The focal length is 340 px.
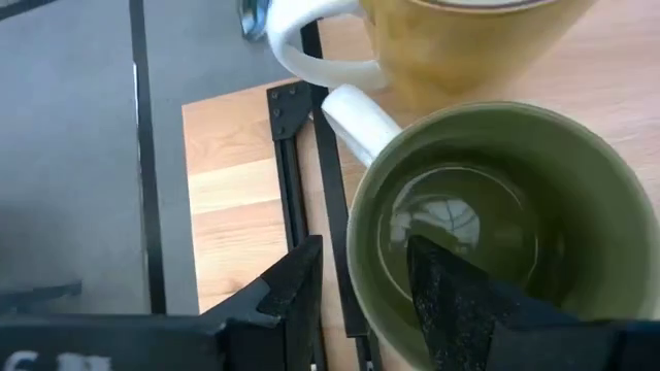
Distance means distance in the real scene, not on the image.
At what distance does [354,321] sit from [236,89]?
1334mm

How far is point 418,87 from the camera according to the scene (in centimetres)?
15.7

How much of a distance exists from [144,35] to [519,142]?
5.772 ft

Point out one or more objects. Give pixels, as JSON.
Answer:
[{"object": "olive green mug", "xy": [484, 222]}]

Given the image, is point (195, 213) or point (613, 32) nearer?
point (613, 32)

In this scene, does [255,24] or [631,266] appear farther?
[255,24]

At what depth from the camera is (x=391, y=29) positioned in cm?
11.8

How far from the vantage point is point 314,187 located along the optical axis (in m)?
0.353

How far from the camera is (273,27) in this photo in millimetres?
126

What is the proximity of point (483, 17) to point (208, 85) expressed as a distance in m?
1.455

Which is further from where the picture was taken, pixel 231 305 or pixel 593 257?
pixel 593 257

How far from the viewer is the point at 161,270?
4.368 ft

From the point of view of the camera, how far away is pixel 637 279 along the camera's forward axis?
103mm

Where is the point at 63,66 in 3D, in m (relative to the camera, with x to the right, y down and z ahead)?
(-1.266, -0.576, 1.550)

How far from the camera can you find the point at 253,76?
1.343 m

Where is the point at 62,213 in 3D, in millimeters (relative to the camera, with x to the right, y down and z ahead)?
(-1194, 110, 1456)

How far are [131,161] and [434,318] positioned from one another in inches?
63.37

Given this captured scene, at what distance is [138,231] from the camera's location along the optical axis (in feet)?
4.505
